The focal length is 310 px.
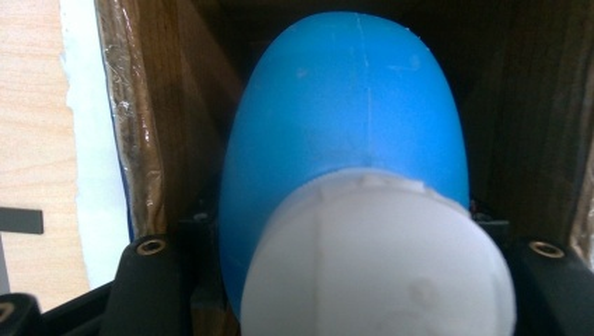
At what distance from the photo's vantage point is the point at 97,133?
229 millimetres

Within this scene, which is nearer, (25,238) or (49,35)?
(49,35)

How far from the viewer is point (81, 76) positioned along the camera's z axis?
0.731ft

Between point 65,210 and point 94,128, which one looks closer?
point 94,128

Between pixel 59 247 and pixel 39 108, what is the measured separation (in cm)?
11.7

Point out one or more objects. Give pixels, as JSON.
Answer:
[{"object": "blue white-capped bottle", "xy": [346, 174]}]

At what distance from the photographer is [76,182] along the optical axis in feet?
0.812

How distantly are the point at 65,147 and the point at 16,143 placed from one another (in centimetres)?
4.0

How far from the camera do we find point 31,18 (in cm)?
22.4

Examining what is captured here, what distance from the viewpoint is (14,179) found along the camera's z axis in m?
0.249

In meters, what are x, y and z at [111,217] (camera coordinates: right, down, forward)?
(-0.148, 0.039, 0.240)

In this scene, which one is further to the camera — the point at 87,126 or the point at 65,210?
the point at 65,210

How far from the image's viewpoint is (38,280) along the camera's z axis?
0.264m

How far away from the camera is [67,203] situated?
25.1cm

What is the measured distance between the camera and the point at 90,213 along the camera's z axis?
0.239 metres

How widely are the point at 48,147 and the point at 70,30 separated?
3.71 inches

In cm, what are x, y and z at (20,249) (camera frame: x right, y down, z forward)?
(-23.9, 7.0, 26.0)

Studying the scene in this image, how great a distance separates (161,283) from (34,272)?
11.31 inches
